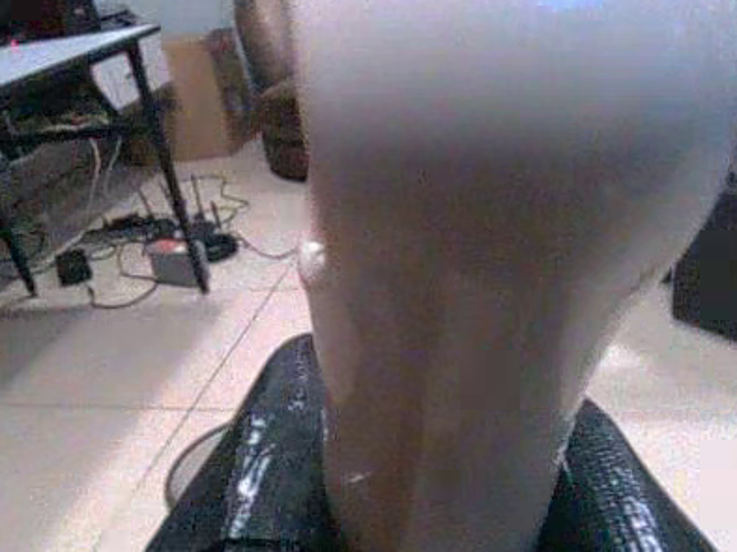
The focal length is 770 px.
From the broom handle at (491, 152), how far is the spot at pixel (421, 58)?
0.3 in

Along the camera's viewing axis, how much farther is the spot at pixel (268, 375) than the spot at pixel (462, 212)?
1.0 in

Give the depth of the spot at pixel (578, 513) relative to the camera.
2.6 in

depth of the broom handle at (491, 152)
2.1 in

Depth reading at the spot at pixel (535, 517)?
2.4 in

